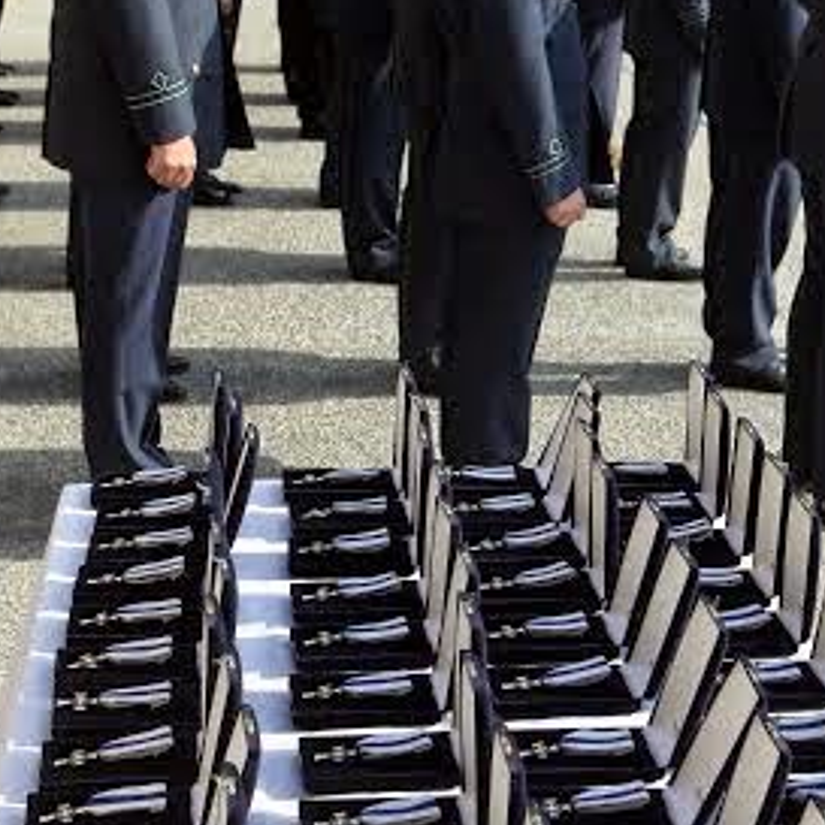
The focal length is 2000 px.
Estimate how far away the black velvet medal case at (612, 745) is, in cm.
226.4
